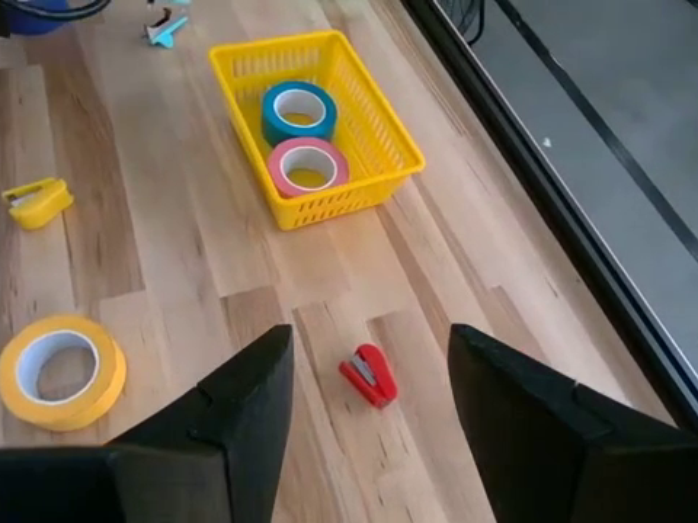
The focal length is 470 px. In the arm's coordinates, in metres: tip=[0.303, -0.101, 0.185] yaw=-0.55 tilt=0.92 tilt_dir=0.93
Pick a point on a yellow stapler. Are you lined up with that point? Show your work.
Yellow stapler: at (38, 201)
Where the gripper would land if lowered vertically: (305, 470)
Error right in the image ≈ -0.185 m
Error up in the image ≈ 0.155 m
Image right, in the arm's axes = (cos(yaw), sin(yaw)) = (cos(-0.55), sin(-0.55)) = (0.853, -0.523)
Image up, in the arm's axes = (-sin(yaw), cos(yaw)) = (0.523, 0.853)
Move = error right * image right + error up * image up = -0.185 * (0.853, -0.523) + 0.155 * (0.523, 0.853) = (-0.077, 0.229) m
New position = tip + move = (0.303, -0.101) + (-0.077, 0.229) = (0.226, 0.128) m
Distance to move = sqrt((-0.077)^2 + 0.229^2) = 0.242 m
Lined up (within 0.02 m)? 0.242 >= 0.02, so no
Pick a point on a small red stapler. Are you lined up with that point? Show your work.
Small red stapler: at (368, 372)
Where the gripper would land if lowered vertically: (305, 470)
Error right in the image ≈ 0.036 m
Error up in the image ≈ 0.056 m
Image right, in the arm's axes = (cos(yaw), sin(yaw)) = (cos(-0.55), sin(-0.55)) = (0.853, -0.523)
Image up, in the arm's axes = (-sin(yaw), cos(yaw)) = (0.523, 0.853)
Move = error right * image right + error up * image up = 0.036 * (0.853, -0.523) + 0.056 * (0.523, 0.853) = (0.060, 0.029) m
New position = tip + move = (0.303, -0.101) + (0.060, 0.029) = (0.363, -0.072) m
Distance to move = sqrt(0.060^2 + 0.029^2) = 0.067 m
Lined up (within 0.02 m)? 0.067 >= 0.02, so no
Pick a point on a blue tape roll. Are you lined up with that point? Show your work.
Blue tape roll: at (293, 96)
Where the gripper would land if lowered vertically: (305, 470)
Error right in the image ≈ -0.024 m
Error up in the image ≈ 0.270 m
Image right, in the arm's axes = (cos(yaw), sin(yaw)) = (cos(-0.55), sin(-0.55)) = (0.853, -0.523)
Image up, in the arm's axes = (-sin(yaw), cos(yaw)) = (0.523, 0.853)
Move = error right * image right + error up * image up = -0.024 * (0.853, -0.523) + 0.270 * (0.523, 0.853) = (0.121, 0.243) m
New position = tip + move = (0.303, -0.101) + (0.121, 0.243) = (0.424, 0.142) m
Distance to move = sqrt(0.121^2 + 0.243^2) = 0.271 m
Lined up (within 0.02 m)? 0.271 >= 0.02, so no
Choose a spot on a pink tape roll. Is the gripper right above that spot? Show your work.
Pink tape roll: at (303, 153)
Where the gripper would land if lowered vertically: (305, 470)
Error right in the image ≈ -0.013 m
Error up in the image ≈ 0.218 m
Image right, in the arm's axes = (cos(yaw), sin(yaw)) = (cos(-0.55), sin(-0.55)) = (0.853, -0.523)
Image up, in the arm's axes = (-sin(yaw), cos(yaw)) = (0.523, 0.853)
Move = error right * image right + error up * image up = -0.013 * (0.853, -0.523) + 0.218 * (0.523, 0.853) = (0.103, 0.193) m
New position = tip + move = (0.303, -0.101) + (0.103, 0.193) = (0.406, 0.092) m
Distance to move = sqrt(0.103^2 + 0.193^2) = 0.219 m
Lined up (within 0.02 m)? 0.219 >= 0.02, so no
